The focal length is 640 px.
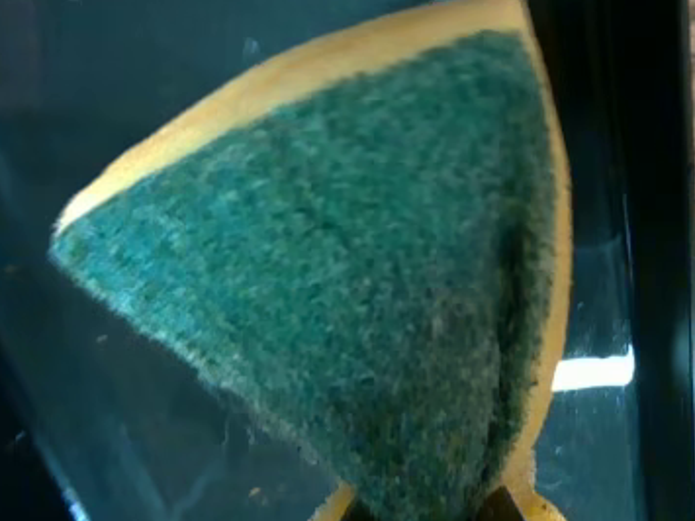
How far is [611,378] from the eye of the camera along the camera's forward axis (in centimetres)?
14.1

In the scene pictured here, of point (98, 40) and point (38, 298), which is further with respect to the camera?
point (38, 298)

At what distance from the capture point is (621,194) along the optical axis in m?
0.122

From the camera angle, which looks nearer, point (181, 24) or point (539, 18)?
point (539, 18)

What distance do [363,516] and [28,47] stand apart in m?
0.129

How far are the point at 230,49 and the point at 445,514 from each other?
101mm

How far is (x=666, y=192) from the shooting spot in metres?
0.114

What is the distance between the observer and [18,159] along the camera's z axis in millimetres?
162

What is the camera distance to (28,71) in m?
0.151

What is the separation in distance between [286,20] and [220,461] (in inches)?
4.87

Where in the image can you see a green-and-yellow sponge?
(359, 284)

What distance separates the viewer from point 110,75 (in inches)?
5.74

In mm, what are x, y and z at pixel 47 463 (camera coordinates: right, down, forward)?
(-89, 61, 203)

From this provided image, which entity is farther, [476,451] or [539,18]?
[539,18]

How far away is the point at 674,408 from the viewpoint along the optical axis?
130 mm

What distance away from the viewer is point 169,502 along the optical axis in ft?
0.661

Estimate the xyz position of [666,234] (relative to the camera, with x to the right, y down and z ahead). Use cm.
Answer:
(6.3, -0.5, 11.7)

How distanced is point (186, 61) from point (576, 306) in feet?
0.325
